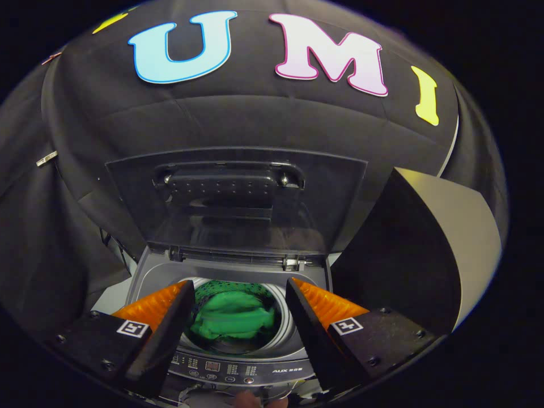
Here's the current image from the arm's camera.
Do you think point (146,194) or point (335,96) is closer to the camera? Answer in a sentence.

Between point (146,194) and point (335,96), the one more in the foreground is point (146,194).

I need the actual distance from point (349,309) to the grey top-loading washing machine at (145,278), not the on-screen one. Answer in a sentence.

The distance from point (349,309) to the grey top-loading washing machine at (145,278) is 31.6 centimetres.

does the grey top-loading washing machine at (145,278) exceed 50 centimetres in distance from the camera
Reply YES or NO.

NO

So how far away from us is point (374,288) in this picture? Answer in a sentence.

Relative to the camera, point (374,288) sits at a depth of 21.0 centimetres.

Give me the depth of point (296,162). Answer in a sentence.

The estimated depth of point (296,162) from the camera is 19.4 centimetres.

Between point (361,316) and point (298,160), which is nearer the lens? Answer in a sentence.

In this photo, of point (298,160) and point (361,316), the one closer to the camera is point (361,316).

